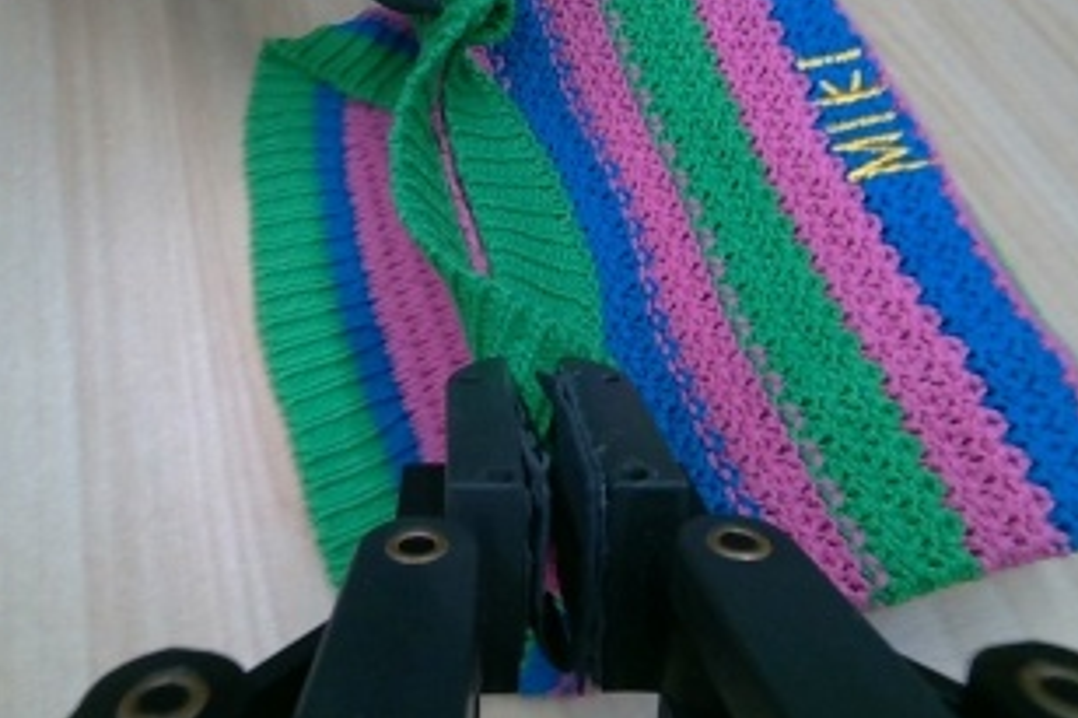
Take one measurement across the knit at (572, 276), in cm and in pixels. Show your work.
Actual size ≈ 14.1 cm
Edges: (257, 276), (1009, 276)
Apparent size = 1009 − 257 = 752 px
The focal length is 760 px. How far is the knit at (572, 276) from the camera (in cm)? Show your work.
Distance = focal length × actual size / apparent size = 760 × 14.1 / 752 = 14.2 cm
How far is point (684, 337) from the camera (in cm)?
13.4
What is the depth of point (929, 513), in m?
0.109
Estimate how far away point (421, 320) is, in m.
0.152
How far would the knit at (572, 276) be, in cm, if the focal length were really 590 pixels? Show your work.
Distance = focal length × actual size / apparent size = 590 × 14.1 / 752 = 11.1 cm
